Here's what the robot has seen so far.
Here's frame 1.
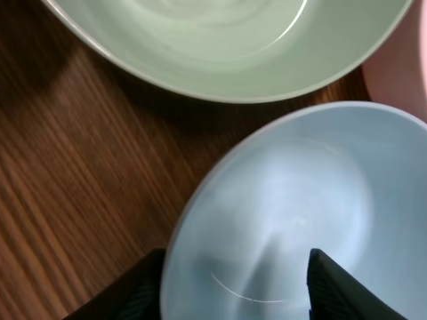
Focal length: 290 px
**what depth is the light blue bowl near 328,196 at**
0.129 m

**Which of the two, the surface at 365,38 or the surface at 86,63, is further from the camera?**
the surface at 86,63

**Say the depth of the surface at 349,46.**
0.090 m

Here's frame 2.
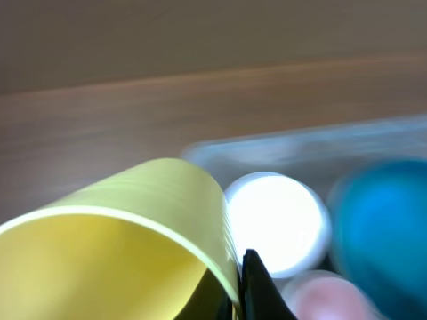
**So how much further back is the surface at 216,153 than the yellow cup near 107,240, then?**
0.184 m

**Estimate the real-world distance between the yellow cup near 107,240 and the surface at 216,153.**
0.196 m

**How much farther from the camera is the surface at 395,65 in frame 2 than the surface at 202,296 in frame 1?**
0.370 m

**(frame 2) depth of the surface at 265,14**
0.420 m

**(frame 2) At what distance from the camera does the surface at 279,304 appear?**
0.059 m

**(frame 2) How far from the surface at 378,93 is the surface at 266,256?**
0.346 m

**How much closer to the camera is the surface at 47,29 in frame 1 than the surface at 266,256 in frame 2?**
0.210 m

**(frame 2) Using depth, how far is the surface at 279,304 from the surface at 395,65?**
0.564 m

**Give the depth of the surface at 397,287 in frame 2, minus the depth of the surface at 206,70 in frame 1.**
0.201 m

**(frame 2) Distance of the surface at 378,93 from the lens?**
0.467 m

